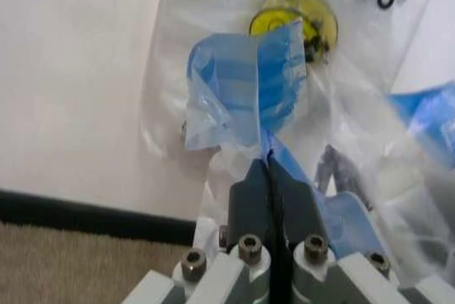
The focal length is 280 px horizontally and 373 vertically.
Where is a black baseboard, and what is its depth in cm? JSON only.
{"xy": [14, 207], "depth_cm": 42.9}
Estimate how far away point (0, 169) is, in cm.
39.6
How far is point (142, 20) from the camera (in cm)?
34.4
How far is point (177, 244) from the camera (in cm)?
55.7
